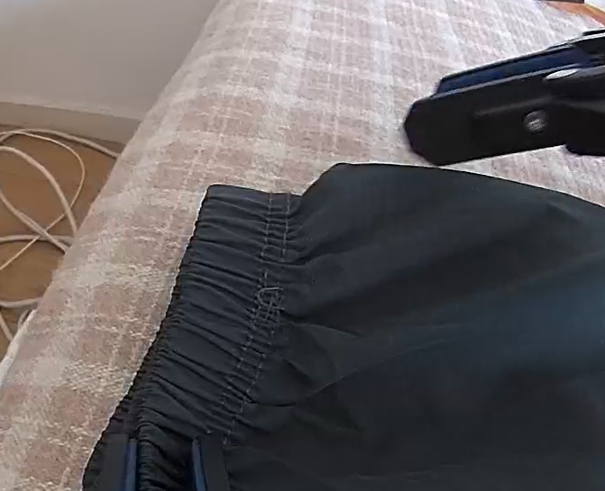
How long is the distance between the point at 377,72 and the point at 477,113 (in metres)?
0.161

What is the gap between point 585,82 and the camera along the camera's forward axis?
0.349 ft

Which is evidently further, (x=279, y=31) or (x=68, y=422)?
(x=279, y=31)

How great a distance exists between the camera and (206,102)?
0.248 m

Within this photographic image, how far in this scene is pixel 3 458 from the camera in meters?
0.131

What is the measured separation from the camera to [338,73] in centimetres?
28.0

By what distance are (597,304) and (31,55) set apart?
2.447 ft

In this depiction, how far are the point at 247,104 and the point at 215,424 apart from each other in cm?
16.7

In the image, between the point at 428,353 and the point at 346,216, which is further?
the point at 346,216

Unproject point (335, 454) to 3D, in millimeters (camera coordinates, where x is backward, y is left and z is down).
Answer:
(-124, -9, 48)

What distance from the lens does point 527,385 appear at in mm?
147

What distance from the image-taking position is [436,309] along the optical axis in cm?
15.6

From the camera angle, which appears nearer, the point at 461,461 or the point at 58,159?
the point at 461,461

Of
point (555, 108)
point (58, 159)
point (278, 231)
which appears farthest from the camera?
point (58, 159)

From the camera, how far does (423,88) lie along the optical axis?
28.3cm

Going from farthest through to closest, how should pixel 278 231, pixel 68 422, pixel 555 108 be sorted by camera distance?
pixel 278 231 > pixel 68 422 > pixel 555 108

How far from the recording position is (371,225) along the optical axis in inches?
6.66

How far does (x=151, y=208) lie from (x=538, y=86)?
0.460ft

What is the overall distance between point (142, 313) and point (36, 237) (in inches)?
21.06

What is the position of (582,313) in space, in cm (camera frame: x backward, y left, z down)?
(-16.4, -9.3, 1.9)

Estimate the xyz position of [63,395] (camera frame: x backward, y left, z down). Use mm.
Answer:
(-145, 68, 43)

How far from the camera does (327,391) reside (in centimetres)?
13.2
